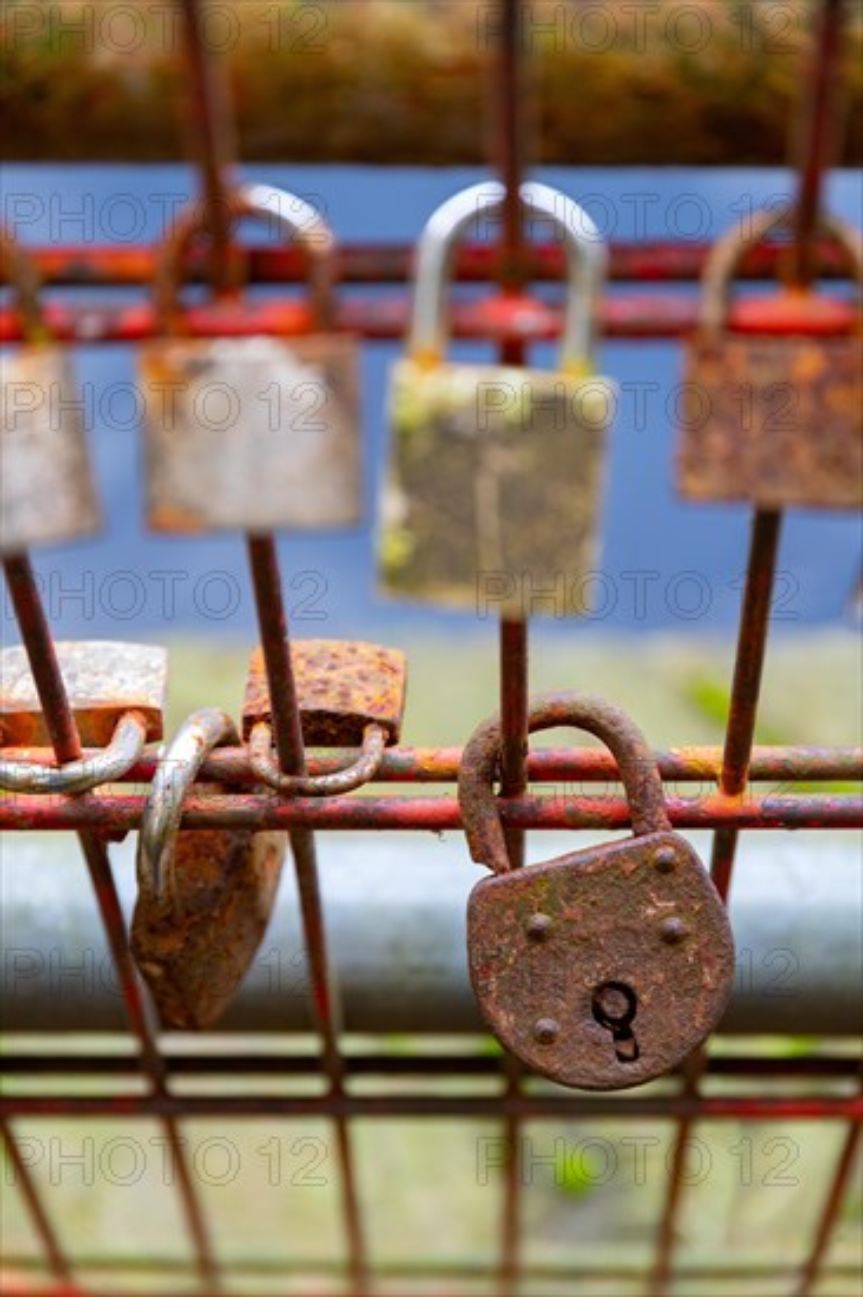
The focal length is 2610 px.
**Question:** What's the overall length of the padlock keyhole in m?
**Answer:** roughly 0.015 meters

**Question:** teleop here, will the padlock shackle at x=552, y=718 fit between the pads at 0.09 meters open? Yes or no?
**Answer:** yes

**Question:** Ignore everything else; how wide is the large rusty padlock at x=496, y=439 in m?
**Answer:** roughly 0.034 meters

